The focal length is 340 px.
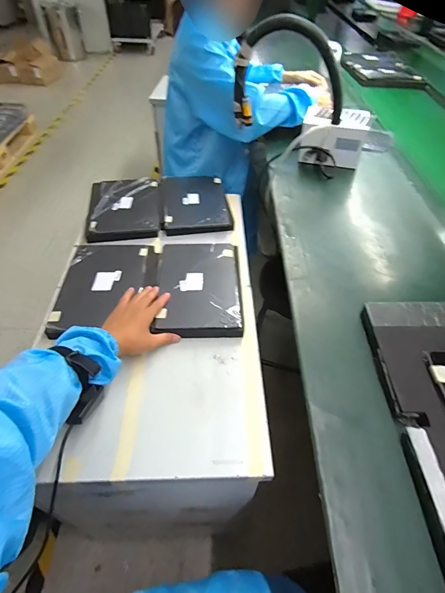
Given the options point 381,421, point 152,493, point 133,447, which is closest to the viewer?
point 381,421

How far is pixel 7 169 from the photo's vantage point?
2.108m

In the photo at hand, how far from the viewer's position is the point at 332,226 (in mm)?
930

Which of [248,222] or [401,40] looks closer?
[248,222]

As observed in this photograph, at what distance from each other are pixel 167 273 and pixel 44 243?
1.263 m

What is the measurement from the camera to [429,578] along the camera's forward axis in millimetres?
338

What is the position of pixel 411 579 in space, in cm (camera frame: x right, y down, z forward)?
(18.7, 28.1, 33.9)

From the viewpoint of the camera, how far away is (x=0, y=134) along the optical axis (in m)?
2.027

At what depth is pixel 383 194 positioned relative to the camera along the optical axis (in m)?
0.799

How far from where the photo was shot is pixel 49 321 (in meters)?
0.658

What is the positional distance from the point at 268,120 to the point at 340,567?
38.49 inches

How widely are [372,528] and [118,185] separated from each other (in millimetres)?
952

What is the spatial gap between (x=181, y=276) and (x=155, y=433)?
1.074 ft

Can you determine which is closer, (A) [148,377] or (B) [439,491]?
(B) [439,491]

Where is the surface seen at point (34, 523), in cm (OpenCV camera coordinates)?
(-51.3, 61.8, 93.4)

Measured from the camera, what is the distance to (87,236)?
0.836 metres

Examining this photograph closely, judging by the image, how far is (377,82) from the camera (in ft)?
4.302

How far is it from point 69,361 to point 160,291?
0.269 m

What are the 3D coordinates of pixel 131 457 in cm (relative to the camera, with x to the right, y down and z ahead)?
(-14.1, 25.1, 53.3)

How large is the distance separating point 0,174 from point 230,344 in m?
2.132

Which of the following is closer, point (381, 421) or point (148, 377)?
point (381, 421)

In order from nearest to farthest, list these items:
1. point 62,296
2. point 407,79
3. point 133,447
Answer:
point 133,447 → point 62,296 → point 407,79

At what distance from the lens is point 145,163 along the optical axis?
6.772ft
